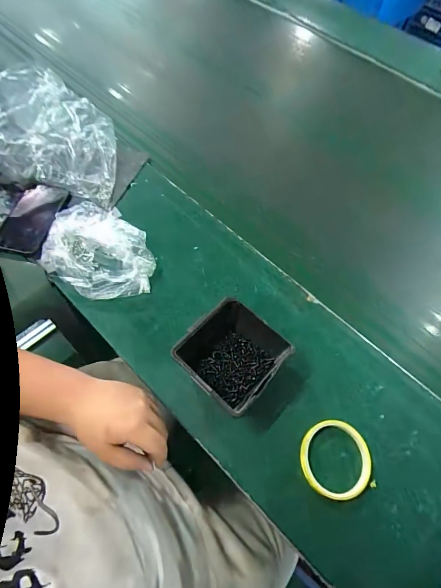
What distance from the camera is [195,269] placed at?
0.56 metres

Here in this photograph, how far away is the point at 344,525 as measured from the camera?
1.299 ft

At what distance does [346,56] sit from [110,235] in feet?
3.83

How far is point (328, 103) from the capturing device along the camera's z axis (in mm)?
1355

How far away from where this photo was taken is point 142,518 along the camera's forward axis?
1.292 feet

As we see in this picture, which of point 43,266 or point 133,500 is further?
point 43,266

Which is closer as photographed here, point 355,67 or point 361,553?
point 361,553

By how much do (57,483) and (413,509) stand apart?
0.41 metres

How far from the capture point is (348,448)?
0.44m

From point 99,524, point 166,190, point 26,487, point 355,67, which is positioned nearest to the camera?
point 26,487

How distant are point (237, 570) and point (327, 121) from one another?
1.57 meters

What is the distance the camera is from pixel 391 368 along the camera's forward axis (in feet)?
1.64

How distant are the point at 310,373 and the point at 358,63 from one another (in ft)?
4.02

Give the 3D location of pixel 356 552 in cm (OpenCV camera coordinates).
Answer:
(15.7, 29.9, 38.2)

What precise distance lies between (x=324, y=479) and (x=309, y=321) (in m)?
0.22

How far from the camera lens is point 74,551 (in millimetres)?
291

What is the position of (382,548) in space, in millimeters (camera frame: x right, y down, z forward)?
(189, 297, 386)

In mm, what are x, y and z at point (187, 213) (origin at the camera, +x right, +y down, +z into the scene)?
(-63, -150, 621)

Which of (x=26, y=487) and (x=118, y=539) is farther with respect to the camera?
(x=118, y=539)

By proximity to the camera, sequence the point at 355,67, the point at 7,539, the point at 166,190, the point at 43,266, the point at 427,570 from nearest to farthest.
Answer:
the point at 7,539, the point at 427,570, the point at 43,266, the point at 166,190, the point at 355,67

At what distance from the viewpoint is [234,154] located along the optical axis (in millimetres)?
1705

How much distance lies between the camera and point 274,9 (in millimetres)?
1234

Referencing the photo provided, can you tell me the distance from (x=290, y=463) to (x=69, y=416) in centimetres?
27.8
